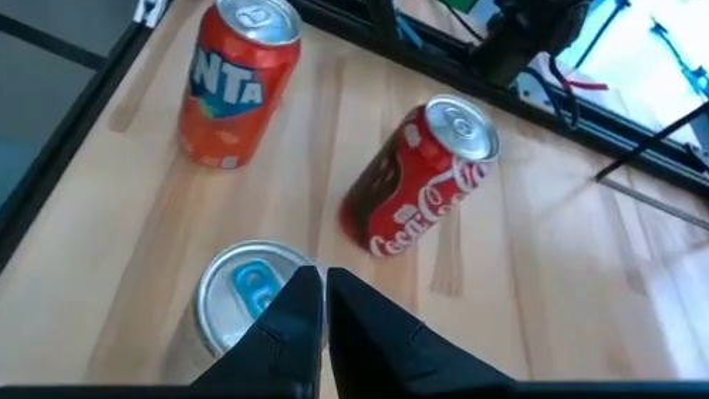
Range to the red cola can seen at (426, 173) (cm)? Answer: Roughly 28.5 cm.
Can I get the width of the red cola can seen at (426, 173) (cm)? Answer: Roughly 6.0 cm.
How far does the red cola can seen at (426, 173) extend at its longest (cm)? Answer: Roughly 12.7 cm.
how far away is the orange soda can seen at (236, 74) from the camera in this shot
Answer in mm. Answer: Roughly 278 mm.
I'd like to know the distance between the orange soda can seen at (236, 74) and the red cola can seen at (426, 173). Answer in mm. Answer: Roughly 131 mm.
